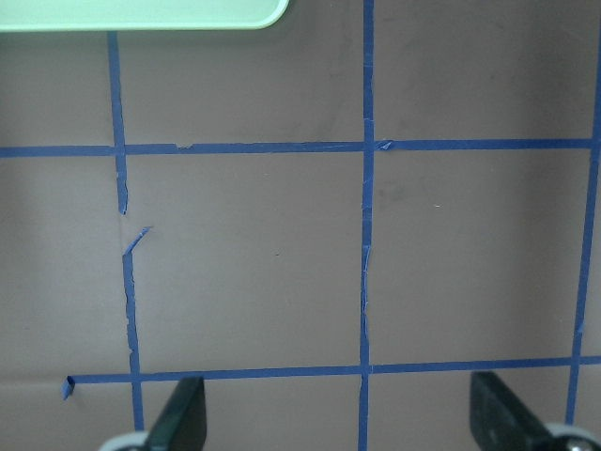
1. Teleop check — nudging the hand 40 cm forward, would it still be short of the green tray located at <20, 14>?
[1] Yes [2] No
[2]
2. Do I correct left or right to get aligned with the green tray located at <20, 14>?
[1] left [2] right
[1]
